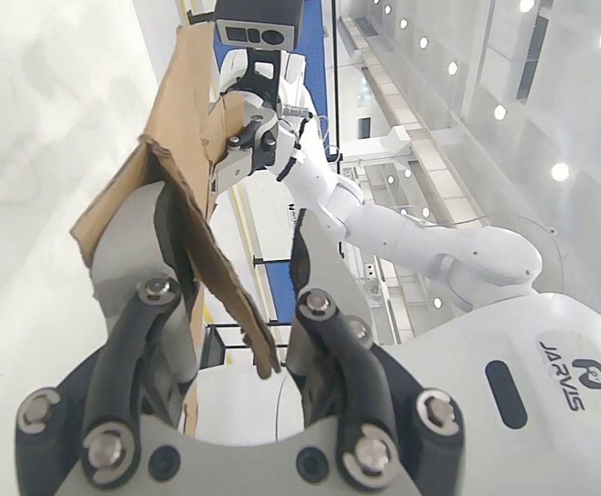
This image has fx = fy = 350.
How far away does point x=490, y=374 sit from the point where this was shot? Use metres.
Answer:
0.411
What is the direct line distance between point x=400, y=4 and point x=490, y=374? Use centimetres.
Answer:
790.8
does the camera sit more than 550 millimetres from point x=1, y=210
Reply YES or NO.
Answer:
NO
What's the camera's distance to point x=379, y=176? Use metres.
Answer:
6.785
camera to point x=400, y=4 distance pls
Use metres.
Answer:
6.496
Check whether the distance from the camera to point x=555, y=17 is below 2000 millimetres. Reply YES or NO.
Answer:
NO
